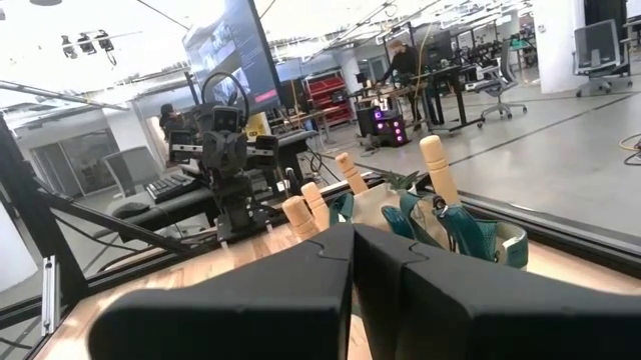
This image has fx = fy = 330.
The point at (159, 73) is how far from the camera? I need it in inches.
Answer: Looks like 189.6 in.
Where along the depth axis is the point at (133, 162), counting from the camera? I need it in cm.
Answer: The depth is 345.8 cm.
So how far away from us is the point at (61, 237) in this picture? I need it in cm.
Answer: The camera is 66.2 cm from the point at (61, 237).
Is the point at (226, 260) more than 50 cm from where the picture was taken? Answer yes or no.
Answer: Yes
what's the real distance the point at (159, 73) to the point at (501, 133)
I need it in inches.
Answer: About 194.2 in, straight-line.
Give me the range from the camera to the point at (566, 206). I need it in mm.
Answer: 2191 mm or so.
